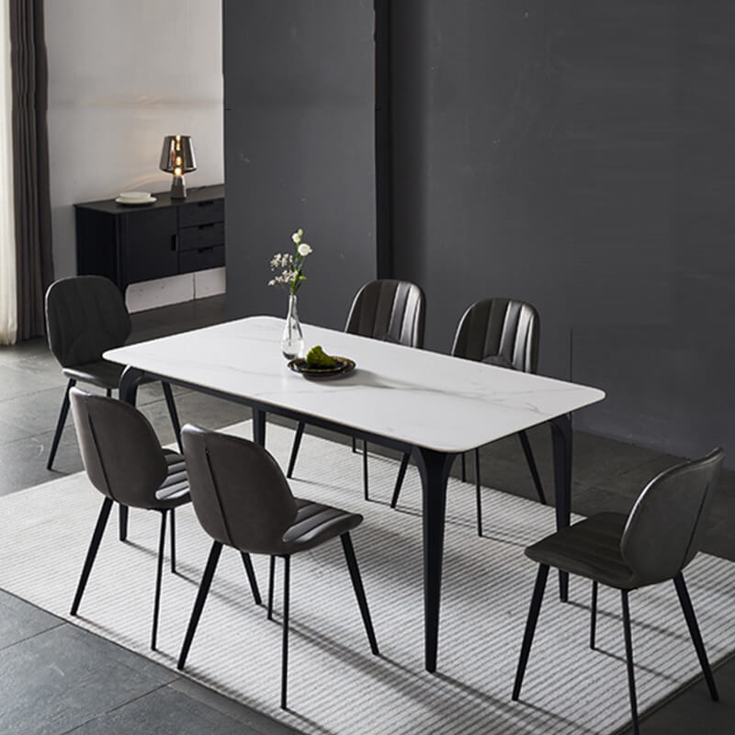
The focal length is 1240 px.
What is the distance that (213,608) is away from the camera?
13.1ft

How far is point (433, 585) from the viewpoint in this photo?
11.8 ft

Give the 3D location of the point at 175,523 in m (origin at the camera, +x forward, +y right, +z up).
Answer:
(4.70, -0.73, -0.59)

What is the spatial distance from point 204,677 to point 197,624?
6.4 inches

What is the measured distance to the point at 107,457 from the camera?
12.2 feet

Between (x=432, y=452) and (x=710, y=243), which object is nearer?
(x=432, y=452)

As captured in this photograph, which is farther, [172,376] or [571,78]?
[571,78]

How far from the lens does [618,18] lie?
5.25 metres

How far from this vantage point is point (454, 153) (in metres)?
5.93

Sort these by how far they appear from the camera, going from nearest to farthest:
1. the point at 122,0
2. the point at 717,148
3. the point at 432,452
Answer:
the point at 432,452 → the point at 717,148 → the point at 122,0

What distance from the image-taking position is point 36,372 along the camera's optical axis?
6.77 meters

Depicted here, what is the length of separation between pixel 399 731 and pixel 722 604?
1.33 metres

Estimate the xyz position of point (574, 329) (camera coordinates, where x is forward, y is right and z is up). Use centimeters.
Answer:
(567, 95, 17)

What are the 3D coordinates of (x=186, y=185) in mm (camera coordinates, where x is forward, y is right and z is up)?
(8508, -1239, 1252)

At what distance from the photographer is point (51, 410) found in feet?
20.0

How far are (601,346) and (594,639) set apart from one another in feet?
6.77

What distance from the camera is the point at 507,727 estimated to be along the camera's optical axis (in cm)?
333

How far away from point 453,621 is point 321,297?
9.42 feet

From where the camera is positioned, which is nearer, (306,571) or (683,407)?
(306,571)

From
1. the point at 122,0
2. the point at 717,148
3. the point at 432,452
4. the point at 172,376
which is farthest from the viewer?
the point at 122,0

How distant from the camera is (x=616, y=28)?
5262mm

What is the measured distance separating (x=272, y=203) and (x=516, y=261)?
1500mm

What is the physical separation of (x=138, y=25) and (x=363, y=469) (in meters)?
4.07
